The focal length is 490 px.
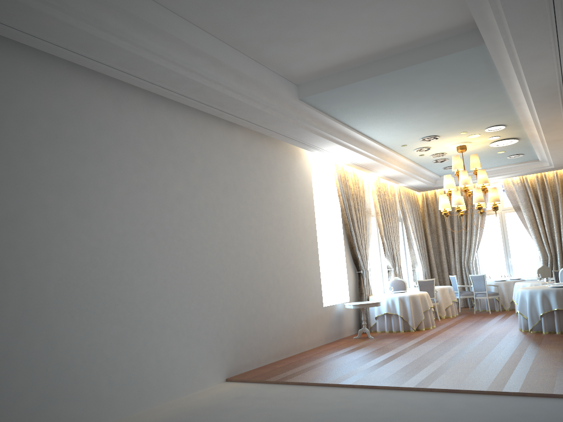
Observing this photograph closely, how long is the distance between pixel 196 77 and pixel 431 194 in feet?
41.8

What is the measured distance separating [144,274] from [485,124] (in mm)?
7800

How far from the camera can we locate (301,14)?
5.88m

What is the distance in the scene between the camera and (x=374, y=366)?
292 inches

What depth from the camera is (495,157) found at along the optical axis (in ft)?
45.0

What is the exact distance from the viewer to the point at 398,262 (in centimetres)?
1419

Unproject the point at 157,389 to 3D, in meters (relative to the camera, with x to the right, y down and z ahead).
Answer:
(-1.58, 2.28, 6.22)

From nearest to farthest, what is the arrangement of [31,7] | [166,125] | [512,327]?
[31,7] → [166,125] → [512,327]

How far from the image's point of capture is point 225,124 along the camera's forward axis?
8.29 meters

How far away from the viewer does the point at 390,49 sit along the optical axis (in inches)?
275

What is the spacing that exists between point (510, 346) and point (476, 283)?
6.00 meters

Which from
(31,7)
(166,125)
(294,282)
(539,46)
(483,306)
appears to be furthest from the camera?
(483,306)

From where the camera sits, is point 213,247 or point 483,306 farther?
point 483,306

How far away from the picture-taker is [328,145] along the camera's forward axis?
10012 mm

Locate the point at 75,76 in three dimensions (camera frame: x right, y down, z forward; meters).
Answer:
(-2.46, -1.61, 5.82)

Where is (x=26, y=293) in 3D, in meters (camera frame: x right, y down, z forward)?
(-2.59, 0.84, 4.95)

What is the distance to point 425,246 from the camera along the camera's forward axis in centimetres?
1677

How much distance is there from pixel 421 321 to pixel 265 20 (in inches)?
314

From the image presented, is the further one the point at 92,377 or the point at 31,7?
the point at 92,377

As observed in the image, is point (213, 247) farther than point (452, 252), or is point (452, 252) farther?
point (452, 252)

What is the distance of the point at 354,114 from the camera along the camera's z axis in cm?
897

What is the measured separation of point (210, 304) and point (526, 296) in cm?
638

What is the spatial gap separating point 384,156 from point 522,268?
43.0ft
